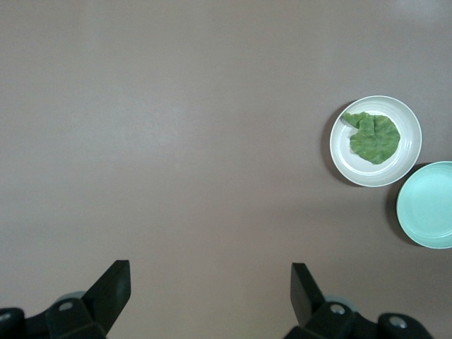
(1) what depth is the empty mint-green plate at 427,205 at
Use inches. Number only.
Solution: 24.5
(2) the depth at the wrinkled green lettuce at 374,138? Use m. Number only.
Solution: 0.600
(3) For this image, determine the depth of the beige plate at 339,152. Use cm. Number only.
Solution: 60.9
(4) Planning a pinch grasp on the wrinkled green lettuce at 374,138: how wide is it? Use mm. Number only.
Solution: 110
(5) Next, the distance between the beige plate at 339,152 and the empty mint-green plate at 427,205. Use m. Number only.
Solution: 0.241
